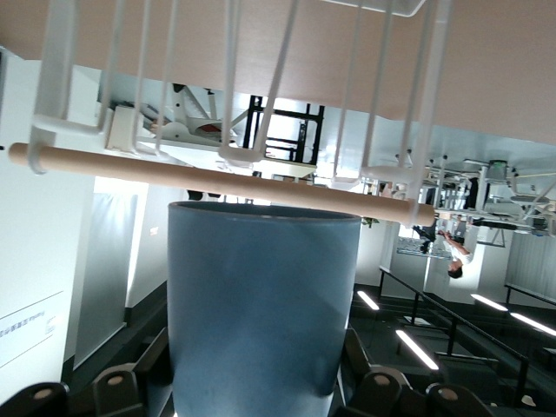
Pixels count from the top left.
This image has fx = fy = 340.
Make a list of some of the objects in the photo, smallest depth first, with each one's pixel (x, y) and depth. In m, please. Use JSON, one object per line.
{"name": "white wire rack", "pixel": [41, 153], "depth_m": 0.187}
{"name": "wooden dowel", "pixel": [150, 172], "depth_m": 0.195}

